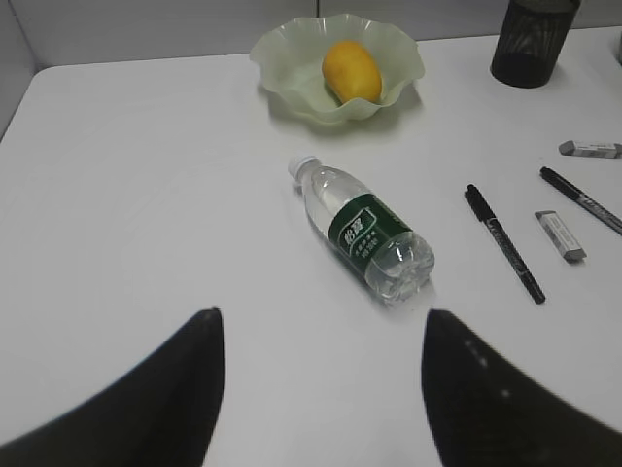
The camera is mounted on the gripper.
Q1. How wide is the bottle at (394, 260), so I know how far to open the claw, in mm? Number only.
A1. 57

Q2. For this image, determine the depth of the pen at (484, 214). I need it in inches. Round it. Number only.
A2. 18

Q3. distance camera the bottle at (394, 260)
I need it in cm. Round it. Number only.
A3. 38

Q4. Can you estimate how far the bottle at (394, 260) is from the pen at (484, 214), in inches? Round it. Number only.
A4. 5

